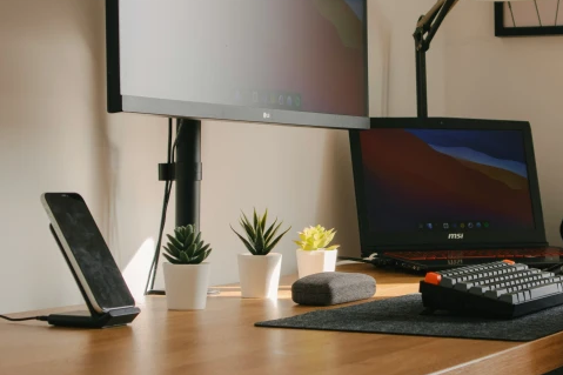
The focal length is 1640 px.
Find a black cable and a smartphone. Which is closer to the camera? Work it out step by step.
Black cable: pixel (165, 206), depth ≈ 244.7 cm
Smartphone: pixel (87, 252), depth ≈ 208.2 cm
Depths: 208.2 < 244.7
Closer to the camera: smartphone
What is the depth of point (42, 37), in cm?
226.5
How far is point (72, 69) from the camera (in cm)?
231.1
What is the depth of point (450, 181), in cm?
305.3
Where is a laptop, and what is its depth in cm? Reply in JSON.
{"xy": [451, 195], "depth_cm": 304.2}
